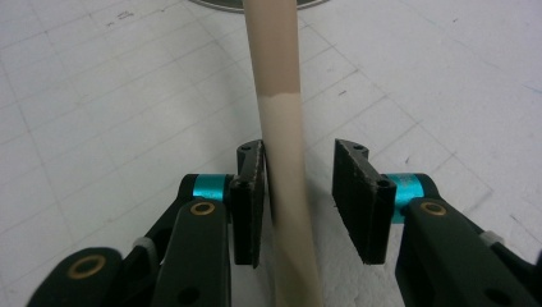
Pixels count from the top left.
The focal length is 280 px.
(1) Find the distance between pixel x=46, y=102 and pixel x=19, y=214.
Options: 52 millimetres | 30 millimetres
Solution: 52 millimetres
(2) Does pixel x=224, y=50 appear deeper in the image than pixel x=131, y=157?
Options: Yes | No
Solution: Yes
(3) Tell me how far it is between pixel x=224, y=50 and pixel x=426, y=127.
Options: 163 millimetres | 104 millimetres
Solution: 104 millimetres
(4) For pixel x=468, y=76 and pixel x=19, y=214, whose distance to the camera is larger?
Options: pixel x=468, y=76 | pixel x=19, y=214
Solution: pixel x=468, y=76
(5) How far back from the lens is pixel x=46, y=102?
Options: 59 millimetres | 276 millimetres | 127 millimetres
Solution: 127 millimetres
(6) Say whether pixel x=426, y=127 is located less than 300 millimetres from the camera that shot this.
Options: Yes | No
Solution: Yes
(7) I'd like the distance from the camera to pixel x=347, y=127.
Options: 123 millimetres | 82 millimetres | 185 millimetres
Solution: 123 millimetres
